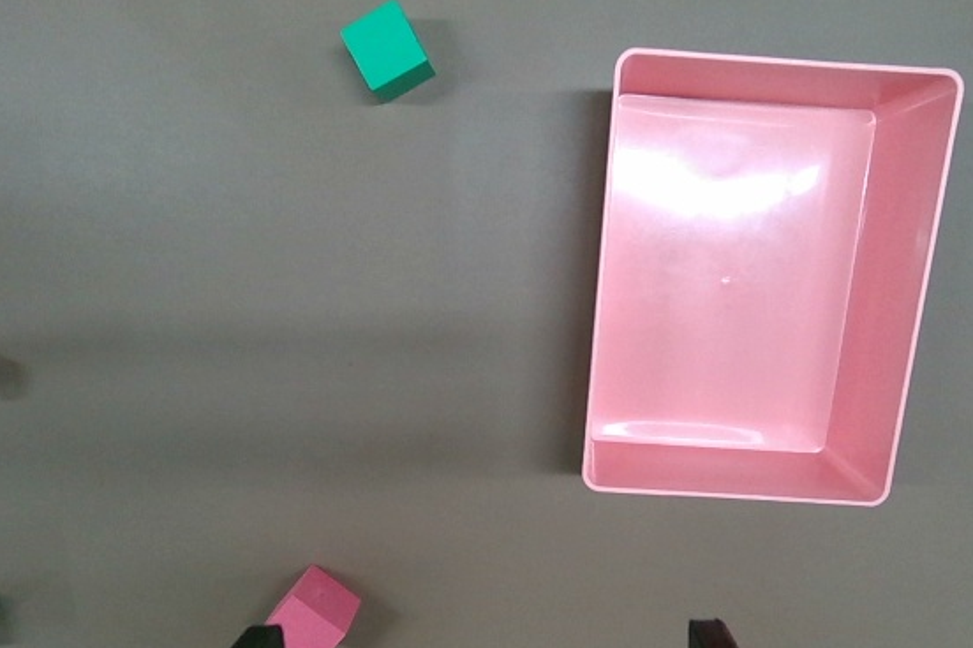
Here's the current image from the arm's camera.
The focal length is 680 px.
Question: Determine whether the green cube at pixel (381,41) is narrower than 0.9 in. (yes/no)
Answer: No.

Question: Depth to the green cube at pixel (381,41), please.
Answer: 19.8 in.

